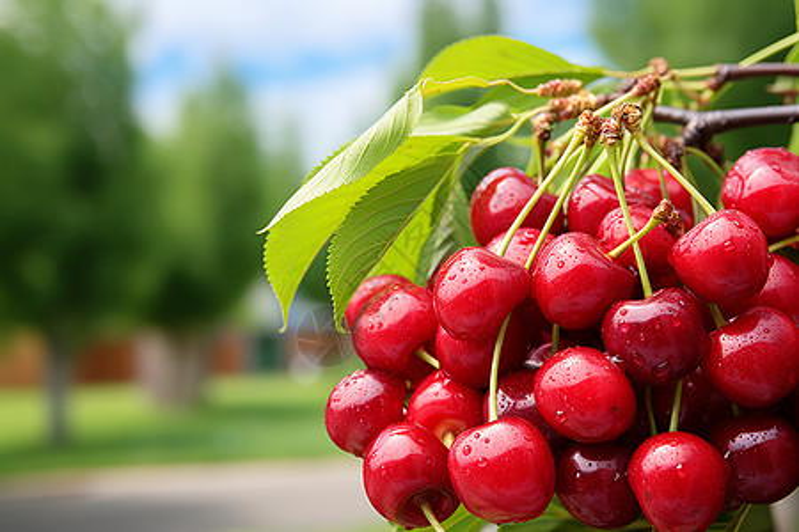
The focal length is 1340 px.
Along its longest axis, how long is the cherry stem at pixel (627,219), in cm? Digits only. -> 3.4
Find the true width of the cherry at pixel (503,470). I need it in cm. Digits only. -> 2.4
